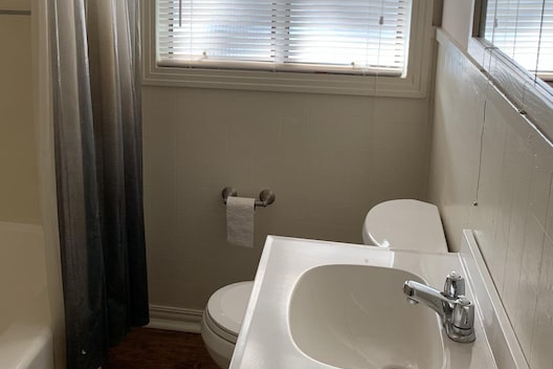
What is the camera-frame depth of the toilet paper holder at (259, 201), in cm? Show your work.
Edge pixels: (221, 196), (275, 200)
Physical size across the line of sight ≈ 22.1 cm
Size in pixels = √((275 - 221)² + (200 - 196)²) = 54 px
Focal length ≈ 700 px
Distance from the camera = focal length · physical size / size in pixels = 700 · 22.1 / 54 = 286.5 cm
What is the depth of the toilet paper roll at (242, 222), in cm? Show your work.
Edge pixels: (240, 196), (238, 246)
Physical size across the line of sight ≈ 20.2 cm
Size in pixels = √((240 - 238)² + (246 - 196)²) = 50 px
Distance from the camera = focal length · physical size / size in pixels = 700 · 20.2 / 50 = 282.8 cm
